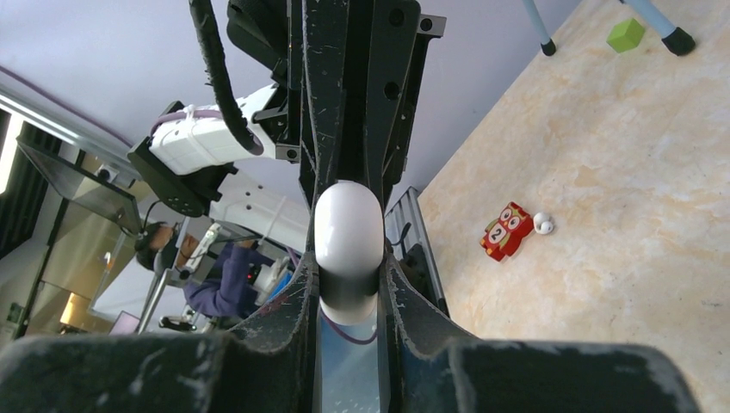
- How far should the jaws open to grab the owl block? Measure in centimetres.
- About 4.6 centimetres
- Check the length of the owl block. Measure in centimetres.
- About 7.0 centimetres
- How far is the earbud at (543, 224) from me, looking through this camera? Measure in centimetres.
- About 42.6 centimetres
